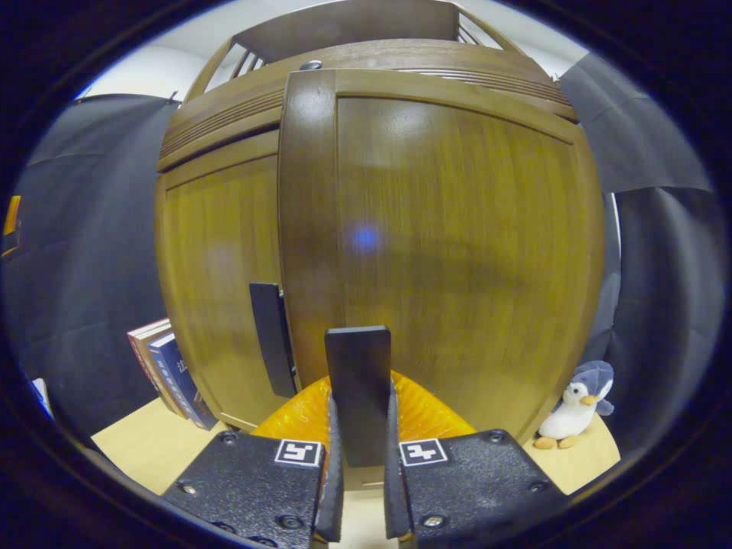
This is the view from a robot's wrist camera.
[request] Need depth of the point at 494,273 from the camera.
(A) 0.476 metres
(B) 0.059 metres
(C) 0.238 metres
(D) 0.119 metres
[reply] (D)
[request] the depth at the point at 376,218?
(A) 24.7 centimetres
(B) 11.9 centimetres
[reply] (B)
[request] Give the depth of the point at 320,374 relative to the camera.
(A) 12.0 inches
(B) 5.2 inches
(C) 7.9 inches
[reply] (B)
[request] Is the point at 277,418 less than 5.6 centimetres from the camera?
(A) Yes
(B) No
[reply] (B)
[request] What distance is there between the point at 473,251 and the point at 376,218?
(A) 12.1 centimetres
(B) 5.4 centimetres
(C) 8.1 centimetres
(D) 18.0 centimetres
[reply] (B)
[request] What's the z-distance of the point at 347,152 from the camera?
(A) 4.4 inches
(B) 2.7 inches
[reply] (A)
